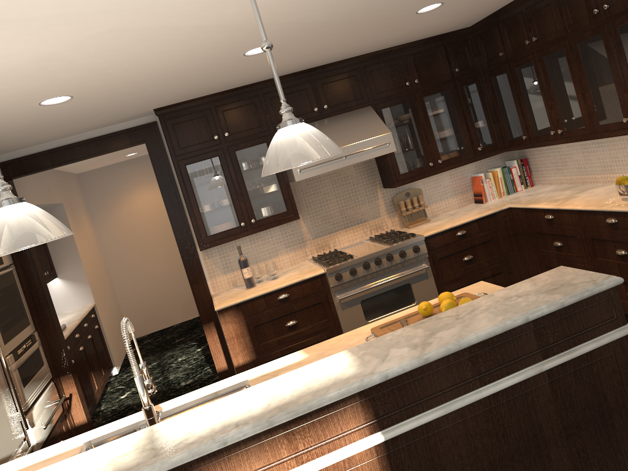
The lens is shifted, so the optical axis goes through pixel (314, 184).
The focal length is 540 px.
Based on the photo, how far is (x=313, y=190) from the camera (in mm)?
5121

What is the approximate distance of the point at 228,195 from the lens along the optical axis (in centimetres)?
465

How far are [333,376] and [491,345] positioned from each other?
0.55 meters

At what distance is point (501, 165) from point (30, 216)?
15.7ft

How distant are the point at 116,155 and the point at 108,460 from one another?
230 inches

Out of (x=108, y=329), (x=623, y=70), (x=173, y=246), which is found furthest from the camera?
(x=173, y=246)

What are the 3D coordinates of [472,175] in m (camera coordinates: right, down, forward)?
(1.60, -0.09, 5.48)

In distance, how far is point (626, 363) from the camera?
1.98m

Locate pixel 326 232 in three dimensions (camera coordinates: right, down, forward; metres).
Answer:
(0.12, 0.45, 5.14)

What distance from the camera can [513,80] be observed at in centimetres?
483

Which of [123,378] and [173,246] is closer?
[123,378]

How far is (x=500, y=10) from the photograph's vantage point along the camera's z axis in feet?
15.4

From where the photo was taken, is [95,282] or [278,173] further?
[95,282]

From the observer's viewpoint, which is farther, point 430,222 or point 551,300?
point 430,222

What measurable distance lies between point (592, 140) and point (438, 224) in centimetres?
147

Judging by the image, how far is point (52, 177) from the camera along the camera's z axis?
20.8 ft

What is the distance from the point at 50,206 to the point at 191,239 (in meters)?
2.54

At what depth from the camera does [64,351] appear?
15.2ft

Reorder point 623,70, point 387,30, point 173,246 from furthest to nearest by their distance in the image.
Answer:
1. point 173,246
2. point 387,30
3. point 623,70

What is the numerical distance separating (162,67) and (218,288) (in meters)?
2.35

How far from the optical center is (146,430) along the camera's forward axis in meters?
1.85

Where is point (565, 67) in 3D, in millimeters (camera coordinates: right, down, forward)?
(1940, -905, 4183)

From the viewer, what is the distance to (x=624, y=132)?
3819 millimetres
